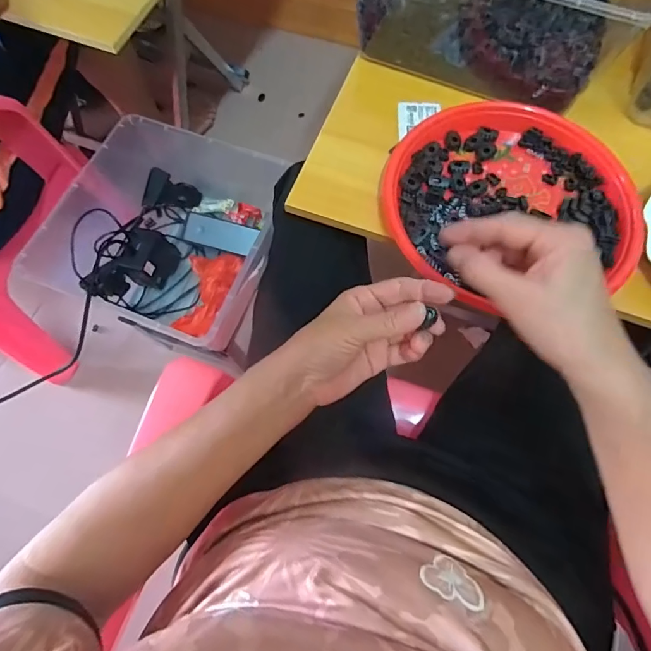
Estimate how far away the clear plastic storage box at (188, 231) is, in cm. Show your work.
Edges: (49, 215), (253, 297)
Actual size ≈ 34.8 cm
Size in pixels = √((253 − 49)² + (297 − 215)²) = 220 px
Focal length ≈ 450 px
Depth = focal length × actual size / size in pixels = 450 × 34.8 / 220 = 71.2 cm
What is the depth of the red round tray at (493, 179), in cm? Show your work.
Edges: (379, 207), (642, 207)
Actual size ≈ 26.4 cm
Size in pixels = 642 − 379 = 263 px
Depth = focal length × actual size / size in pixels = 450 × 26.4 / 263 = 45.2 cm
